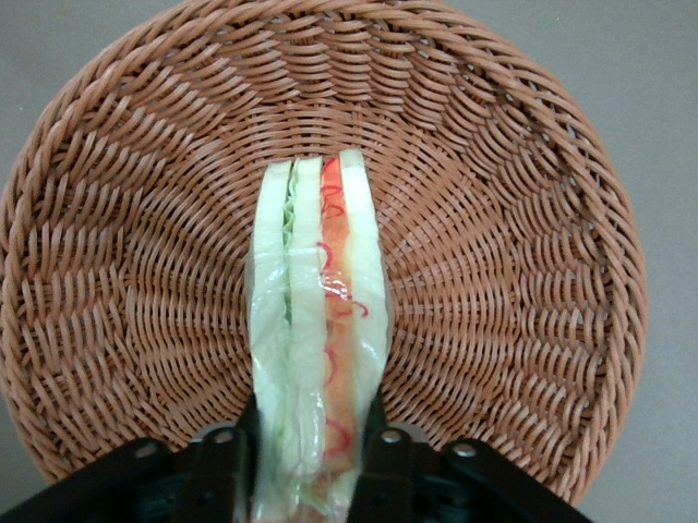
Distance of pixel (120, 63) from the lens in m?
approx. 0.175 metres
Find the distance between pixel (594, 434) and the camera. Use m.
approx. 0.184 metres
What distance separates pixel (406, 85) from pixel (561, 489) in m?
approx. 0.198 metres
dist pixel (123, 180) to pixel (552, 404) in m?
approx. 0.239 metres
